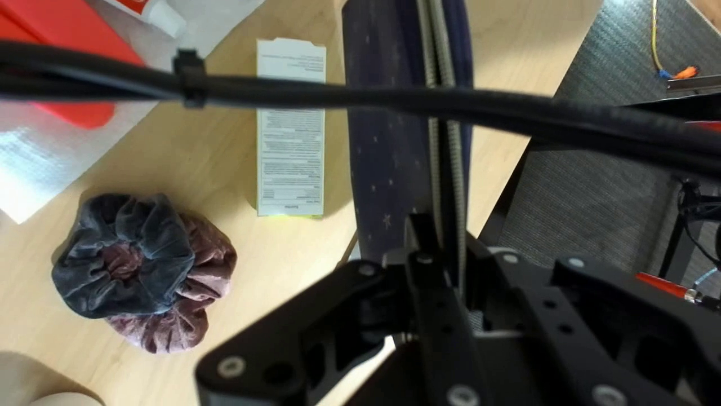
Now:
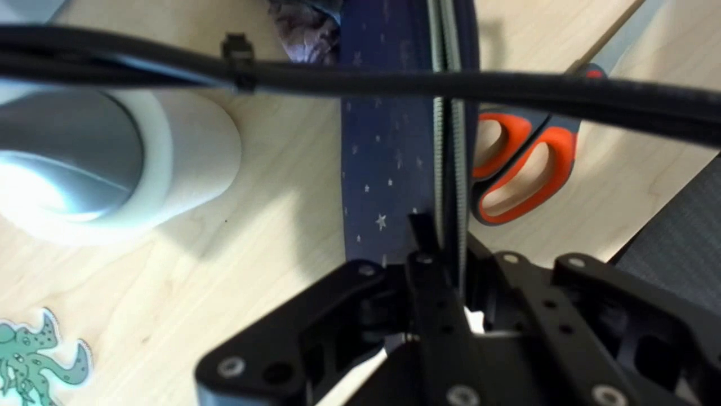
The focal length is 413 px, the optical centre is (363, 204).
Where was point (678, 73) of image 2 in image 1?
hidden
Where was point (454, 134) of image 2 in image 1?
moved
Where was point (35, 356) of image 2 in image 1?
out of view
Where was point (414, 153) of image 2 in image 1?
moved
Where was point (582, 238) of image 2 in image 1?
hidden
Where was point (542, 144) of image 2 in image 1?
hidden
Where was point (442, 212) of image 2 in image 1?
moved
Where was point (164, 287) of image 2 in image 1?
out of view
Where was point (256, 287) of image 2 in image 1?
out of view
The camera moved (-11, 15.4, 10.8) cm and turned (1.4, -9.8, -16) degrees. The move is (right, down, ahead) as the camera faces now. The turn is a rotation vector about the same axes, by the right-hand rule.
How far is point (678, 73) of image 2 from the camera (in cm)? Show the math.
Same point in image 1: hidden, so can't triangulate
Depth by eye ≈ 27.2 cm
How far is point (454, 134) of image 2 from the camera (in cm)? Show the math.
Same point in image 1: it moved, so can't triangulate
Depth by eye ≈ 12.9 cm
